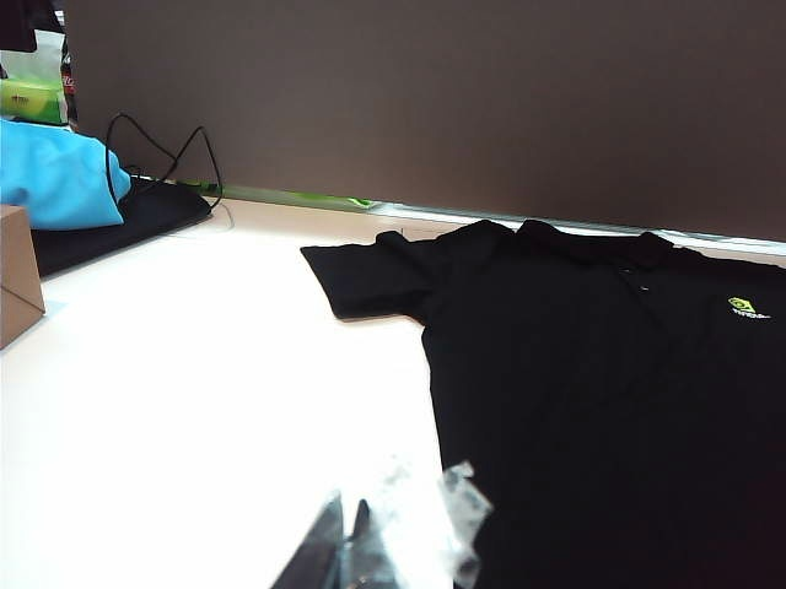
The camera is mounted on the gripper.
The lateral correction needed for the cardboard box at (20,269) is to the left.
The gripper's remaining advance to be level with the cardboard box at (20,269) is 12.1 inches.
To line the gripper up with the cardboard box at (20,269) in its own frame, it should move 11.0 inches to the left and 4.1 inches down.
